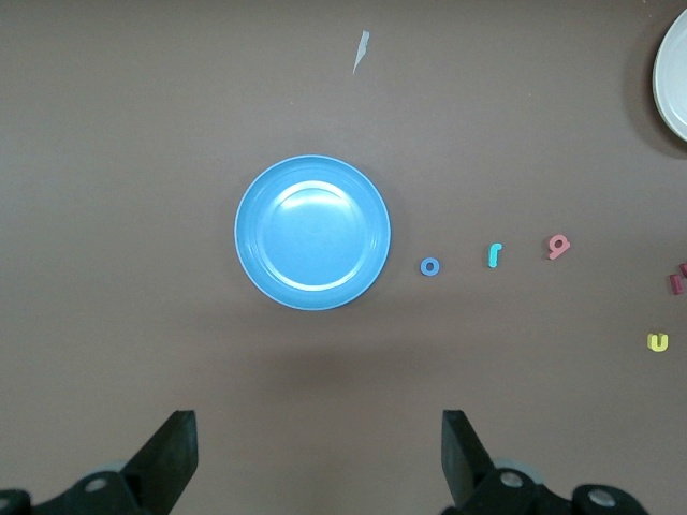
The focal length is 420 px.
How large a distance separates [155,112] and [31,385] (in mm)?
411

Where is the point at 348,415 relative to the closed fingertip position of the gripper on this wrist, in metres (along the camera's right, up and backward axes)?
(0.012, -0.152, -0.415)

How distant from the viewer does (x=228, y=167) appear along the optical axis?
0.540 m

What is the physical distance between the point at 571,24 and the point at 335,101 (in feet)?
1.035

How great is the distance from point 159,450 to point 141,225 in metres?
0.489

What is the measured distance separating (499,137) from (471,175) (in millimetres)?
60

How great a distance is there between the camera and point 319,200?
54.2 cm

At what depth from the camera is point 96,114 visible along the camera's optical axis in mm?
530

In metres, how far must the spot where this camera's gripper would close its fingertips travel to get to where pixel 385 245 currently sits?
0.381

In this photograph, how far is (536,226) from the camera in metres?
0.554

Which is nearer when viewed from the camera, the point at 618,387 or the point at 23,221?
the point at 23,221

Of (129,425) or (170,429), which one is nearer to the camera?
(170,429)

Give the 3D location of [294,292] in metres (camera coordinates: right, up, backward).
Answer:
(-0.069, -0.040, -0.548)

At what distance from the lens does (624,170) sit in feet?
1.793

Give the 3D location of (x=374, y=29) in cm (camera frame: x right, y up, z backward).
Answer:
(3.4, 29.4, -52.2)

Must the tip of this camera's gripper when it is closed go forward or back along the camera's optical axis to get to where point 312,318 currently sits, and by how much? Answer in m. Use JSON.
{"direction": "forward", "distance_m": 0.399}

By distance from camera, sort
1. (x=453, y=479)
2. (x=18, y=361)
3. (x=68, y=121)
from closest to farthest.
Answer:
(x=453, y=479), (x=68, y=121), (x=18, y=361)

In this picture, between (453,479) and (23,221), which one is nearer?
(453,479)

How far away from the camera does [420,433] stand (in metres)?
0.583

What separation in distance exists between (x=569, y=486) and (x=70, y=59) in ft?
2.919

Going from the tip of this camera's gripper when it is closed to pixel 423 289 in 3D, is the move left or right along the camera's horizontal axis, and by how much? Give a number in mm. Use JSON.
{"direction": "right", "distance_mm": 114}

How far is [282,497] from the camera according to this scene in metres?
0.591

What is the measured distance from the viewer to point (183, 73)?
526 mm

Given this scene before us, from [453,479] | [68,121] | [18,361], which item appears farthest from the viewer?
[18,361]

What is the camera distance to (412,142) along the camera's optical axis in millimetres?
539

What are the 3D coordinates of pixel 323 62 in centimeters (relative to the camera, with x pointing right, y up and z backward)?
(-2.9, 25.4, -52.6)

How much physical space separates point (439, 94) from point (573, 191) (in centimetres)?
21.9
